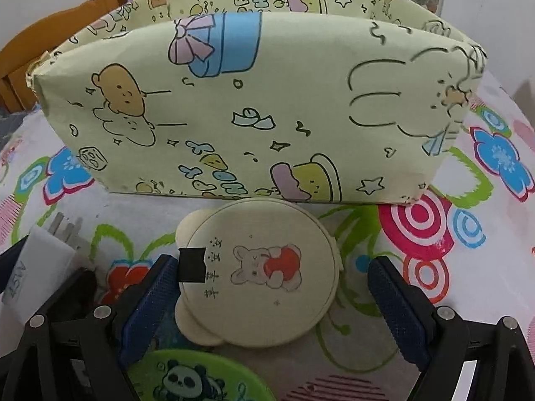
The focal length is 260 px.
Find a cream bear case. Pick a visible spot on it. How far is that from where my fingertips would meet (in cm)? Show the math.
Where the fingertips would meet: pixel (275, 260), depth: about 12.9 cm
Cream bear case: pixel (274, 265), depth: about 11.0 cm
Forward = object depth - fingertip depth = 11.0 - 12.9 = -1.9 cm
Right of the fingertips: about -0.1 cm
Down from the fingertips: about -0.3 cm
Straight-line distance = sqrt(forward^2 + right^2 + down^2) = sqrt((-1.9)^2 + (-0.1)^2 + (-0.3)^2) = 1.9 cm
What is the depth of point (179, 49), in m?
0.065
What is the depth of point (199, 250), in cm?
11.5
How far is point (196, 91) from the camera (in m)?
0.079
